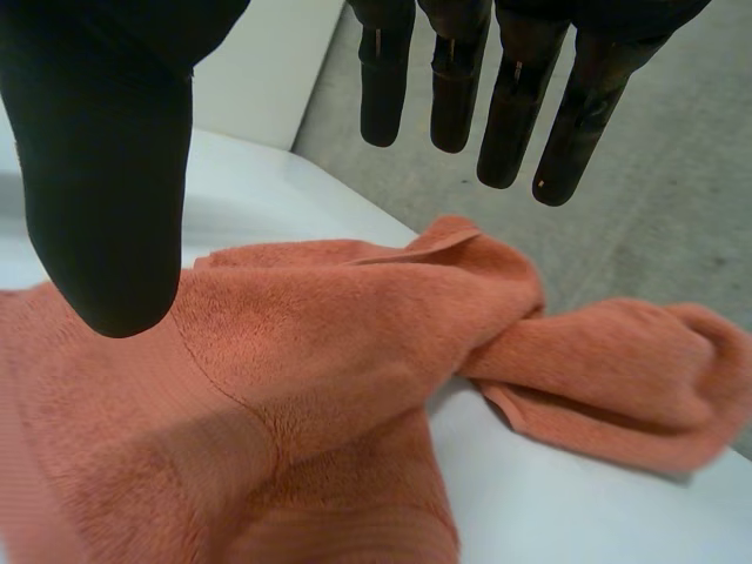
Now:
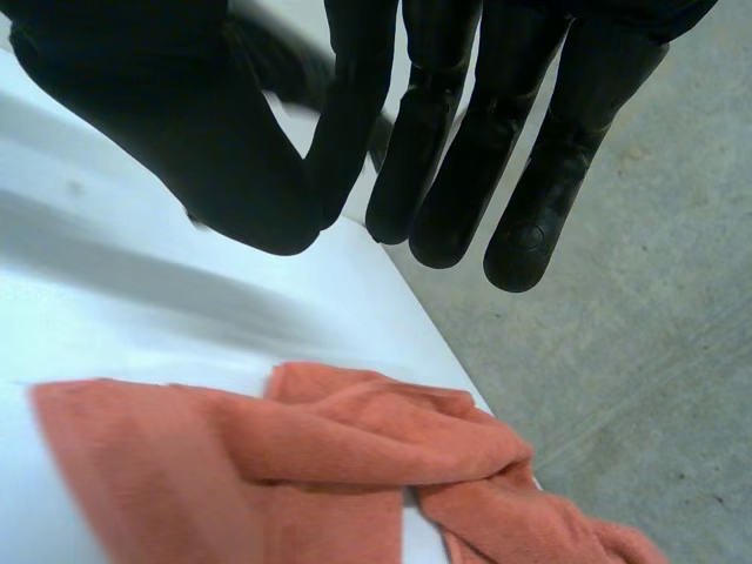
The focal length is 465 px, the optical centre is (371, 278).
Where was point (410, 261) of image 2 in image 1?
[352, 166]
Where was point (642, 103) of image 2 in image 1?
out of view
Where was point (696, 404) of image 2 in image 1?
[713, 178]
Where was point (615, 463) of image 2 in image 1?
[644, 280]
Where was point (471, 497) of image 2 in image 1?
[505, 338]
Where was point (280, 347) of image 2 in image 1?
[206, 251]
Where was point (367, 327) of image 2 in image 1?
[320, 227]
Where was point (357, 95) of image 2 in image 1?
moved
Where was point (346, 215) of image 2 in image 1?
[265, 143]
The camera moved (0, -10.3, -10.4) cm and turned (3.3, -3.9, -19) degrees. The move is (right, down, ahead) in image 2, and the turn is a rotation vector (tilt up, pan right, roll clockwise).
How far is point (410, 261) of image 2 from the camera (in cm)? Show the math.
Match in image 1: (352, 166)
Lens distortion: small
Corrected for the turn = (352, 166) rotated by (-3.3, 3.9, 19) degrees = (416, 198)
Parallax in y = 198 - 261 = -63 px
Pixels from centre = 198 - 278 = -80 px
Depth = (focal length * move down - pixels from centre * move ahead) / parallax = (465 * (-10.3) - (-80) * (-10.4)) / (-63) = (-4789.5 - 832) / (-63) = -5621.5 / (-63) = 89.2 cm
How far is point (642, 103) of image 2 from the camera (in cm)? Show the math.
Match in image 1: out of view, so can't triangulate
Depth by eye ~ 67.4 cm
